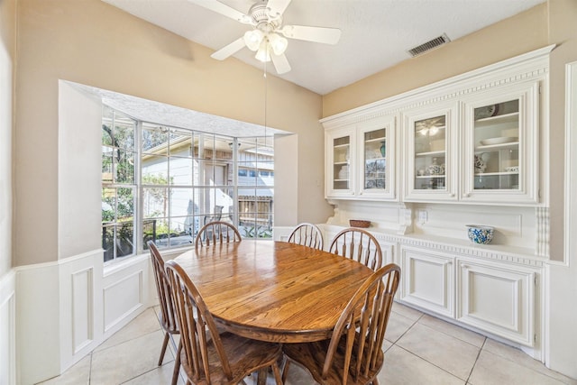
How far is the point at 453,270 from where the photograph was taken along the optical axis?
7.50 ft

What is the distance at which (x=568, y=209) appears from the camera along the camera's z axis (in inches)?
67.2

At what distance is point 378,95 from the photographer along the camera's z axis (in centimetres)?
303

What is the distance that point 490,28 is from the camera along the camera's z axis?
7.13 ft

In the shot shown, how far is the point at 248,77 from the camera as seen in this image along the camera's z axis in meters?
2.84

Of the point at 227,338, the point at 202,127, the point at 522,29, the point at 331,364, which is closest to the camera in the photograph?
the point at 331,364

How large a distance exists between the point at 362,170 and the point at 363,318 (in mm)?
2358

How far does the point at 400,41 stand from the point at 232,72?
1.83 m

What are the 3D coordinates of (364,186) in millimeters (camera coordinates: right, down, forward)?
(1016, -84, 3115)

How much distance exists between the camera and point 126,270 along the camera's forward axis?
7.70 feet

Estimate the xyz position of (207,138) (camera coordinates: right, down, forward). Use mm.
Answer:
(-1123, -753, 3252)

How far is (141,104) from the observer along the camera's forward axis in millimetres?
2195

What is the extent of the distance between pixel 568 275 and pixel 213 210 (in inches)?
139

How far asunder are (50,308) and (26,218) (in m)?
0.67

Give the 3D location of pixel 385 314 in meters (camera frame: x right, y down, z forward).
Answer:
(0.47, 0.60, 1.14)

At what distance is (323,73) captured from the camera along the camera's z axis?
9.91 feet

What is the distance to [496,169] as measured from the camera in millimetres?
2139

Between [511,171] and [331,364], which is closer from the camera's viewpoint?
[331,364]

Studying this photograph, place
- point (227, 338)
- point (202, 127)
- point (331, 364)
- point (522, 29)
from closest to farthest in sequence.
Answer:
point (331, 364), point (227, 338), point (522, 29), point (202, 127)

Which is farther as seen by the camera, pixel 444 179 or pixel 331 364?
pixel 444 179

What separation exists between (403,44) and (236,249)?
2.70m

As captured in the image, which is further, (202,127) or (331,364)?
(202,127)

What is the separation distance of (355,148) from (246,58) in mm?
1772
